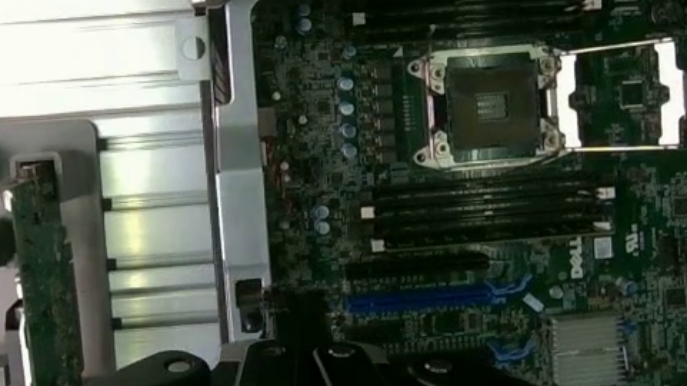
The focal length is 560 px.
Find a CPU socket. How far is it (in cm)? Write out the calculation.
Pixel: (490, 96)
Edges: (426, 111), (551, 102)
Size in the image = √((551 − 426)² + (111 − 102)²) = 125 px
Actual size ≈ 7.9 cm
Depth = focal length × actual size / size in the image = 560 × 7.9 / 125 = 35.4 cm
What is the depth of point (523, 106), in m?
0.349
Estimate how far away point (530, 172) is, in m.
0.351
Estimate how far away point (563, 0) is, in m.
0.345
